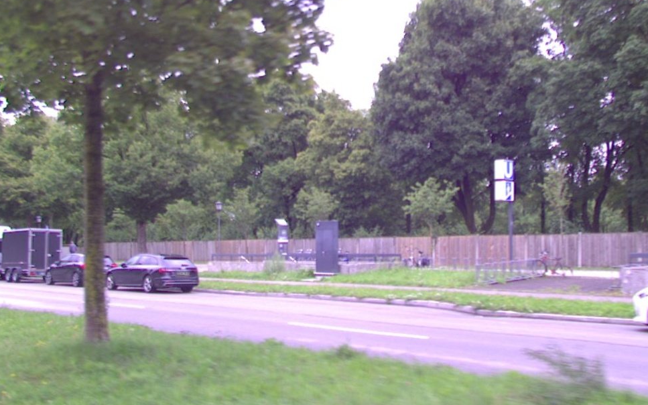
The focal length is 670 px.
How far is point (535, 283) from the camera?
22.0m

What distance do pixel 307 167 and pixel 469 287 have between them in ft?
99.9

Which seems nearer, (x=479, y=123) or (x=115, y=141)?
(x=115, y=141)

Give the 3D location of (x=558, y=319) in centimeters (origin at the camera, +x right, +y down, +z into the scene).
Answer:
(546, 264, 1510)

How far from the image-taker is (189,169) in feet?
148

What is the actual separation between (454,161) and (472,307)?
976 inches

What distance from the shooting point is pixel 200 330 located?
11986mm

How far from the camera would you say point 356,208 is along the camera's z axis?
49937mm

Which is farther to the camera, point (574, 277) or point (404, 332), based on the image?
point (574, 277)

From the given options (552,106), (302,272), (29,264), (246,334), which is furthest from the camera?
(552,106)

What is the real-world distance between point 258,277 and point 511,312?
13928 millimetres

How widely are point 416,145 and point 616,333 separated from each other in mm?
29998

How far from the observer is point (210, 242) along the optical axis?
183ft

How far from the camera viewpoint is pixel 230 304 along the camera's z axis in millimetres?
18162

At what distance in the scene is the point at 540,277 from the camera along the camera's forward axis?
24.2 m

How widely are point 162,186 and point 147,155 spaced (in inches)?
177

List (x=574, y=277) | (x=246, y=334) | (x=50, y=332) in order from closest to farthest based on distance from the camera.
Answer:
1. (x=50, y=332)
2. (x=246, y=334)
3. (x=574, y=277)

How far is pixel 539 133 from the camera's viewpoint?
120 feet

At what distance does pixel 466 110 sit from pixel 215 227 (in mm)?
28978

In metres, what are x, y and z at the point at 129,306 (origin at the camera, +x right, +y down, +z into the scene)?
(-4.91, 2.60, 17.37)

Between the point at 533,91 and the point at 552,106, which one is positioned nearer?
the point at 552,106

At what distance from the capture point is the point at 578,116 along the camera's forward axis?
35.0 m

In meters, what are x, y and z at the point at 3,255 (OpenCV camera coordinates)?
(-16.00, 2.61, 34.77)
